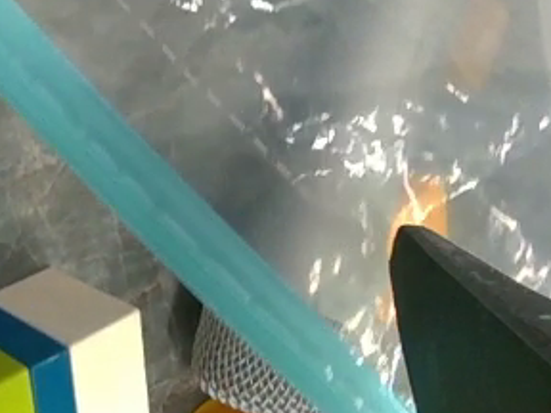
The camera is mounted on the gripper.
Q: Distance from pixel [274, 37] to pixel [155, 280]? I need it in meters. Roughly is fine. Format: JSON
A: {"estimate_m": 0.07}
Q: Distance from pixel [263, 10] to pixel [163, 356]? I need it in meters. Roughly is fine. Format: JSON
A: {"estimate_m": 0.10}
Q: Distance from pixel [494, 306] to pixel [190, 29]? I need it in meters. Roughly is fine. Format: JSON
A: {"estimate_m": 0.13}
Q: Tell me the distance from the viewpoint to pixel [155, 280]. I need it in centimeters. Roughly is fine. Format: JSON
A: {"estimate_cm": 22}
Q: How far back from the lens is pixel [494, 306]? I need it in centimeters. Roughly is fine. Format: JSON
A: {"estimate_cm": 11}
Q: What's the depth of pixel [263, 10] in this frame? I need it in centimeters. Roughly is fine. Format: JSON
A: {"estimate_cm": 22}
